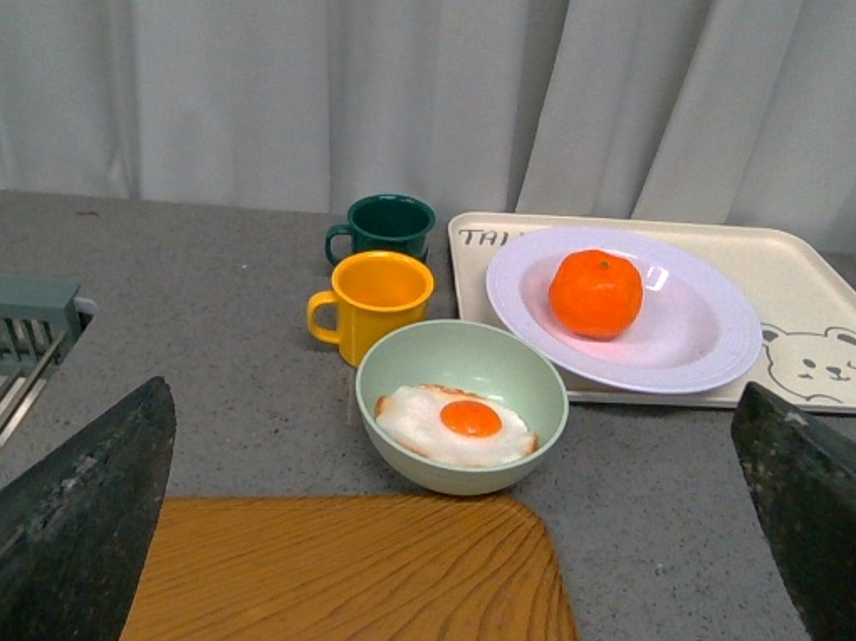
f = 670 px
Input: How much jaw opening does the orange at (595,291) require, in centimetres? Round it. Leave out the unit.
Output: 7
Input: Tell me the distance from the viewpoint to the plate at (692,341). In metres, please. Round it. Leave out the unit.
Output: 0.56
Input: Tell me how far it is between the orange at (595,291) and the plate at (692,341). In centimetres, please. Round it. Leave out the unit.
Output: 11
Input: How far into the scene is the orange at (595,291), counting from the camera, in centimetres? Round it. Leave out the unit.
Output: 53
